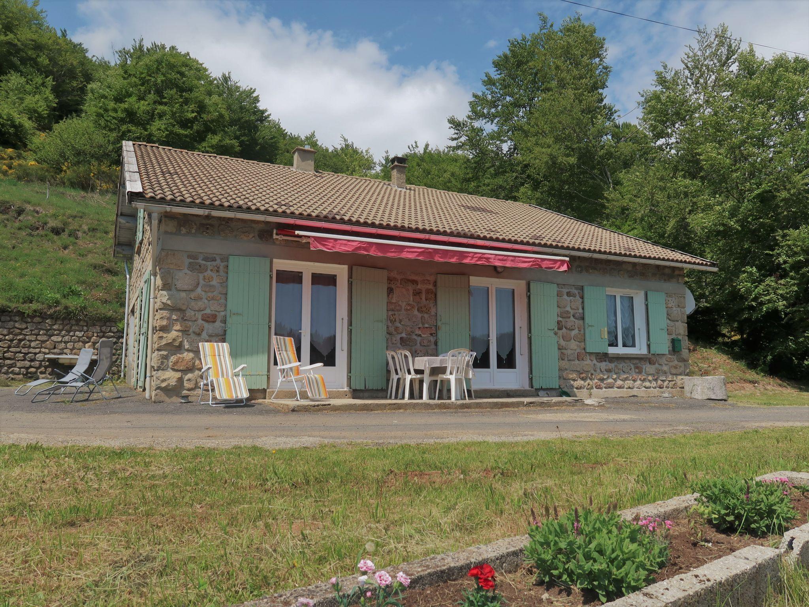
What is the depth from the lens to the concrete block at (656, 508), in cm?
246.7
